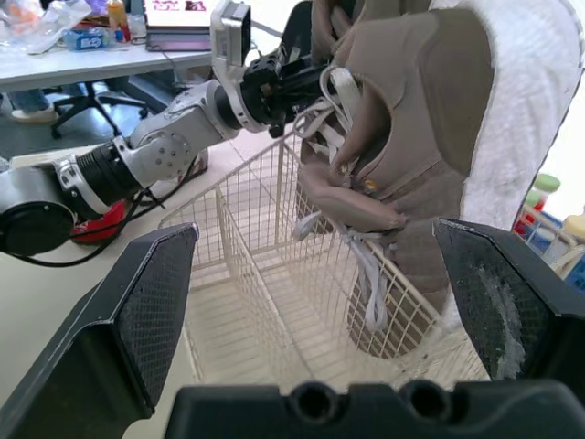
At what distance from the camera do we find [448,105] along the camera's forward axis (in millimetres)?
174

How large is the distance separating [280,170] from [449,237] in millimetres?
276

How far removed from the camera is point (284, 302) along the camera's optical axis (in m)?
0.440

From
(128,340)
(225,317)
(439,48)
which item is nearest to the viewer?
(128,340)

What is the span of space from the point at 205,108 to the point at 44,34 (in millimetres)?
1335

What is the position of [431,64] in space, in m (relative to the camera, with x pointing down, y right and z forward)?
(-0.075, 0.068, 0.173)

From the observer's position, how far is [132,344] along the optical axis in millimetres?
64

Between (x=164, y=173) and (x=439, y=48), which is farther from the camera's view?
(x=164, y=173)

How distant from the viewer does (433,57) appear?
0.568 ft

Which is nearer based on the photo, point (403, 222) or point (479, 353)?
point (479, 353)

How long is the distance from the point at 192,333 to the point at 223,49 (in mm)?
290

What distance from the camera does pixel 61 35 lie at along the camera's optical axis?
1.245 m

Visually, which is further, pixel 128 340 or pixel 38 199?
pixel 38 199

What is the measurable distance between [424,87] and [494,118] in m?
0.037

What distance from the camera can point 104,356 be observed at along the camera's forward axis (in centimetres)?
6.0

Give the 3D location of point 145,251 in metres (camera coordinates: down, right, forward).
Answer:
(0.007, -0.031, 0.075)

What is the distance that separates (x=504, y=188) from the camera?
0.187m

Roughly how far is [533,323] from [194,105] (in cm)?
32.3

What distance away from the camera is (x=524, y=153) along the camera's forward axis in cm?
17.8

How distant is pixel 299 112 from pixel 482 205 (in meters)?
0.179

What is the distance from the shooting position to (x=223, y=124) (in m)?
0.346

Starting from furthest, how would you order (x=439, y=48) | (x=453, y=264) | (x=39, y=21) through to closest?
1. (x=39, y=21)
2. (x=439, y=48)
3. (x=453, y=264)

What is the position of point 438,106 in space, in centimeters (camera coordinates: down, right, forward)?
(-5.5, 7.3, 17.6)
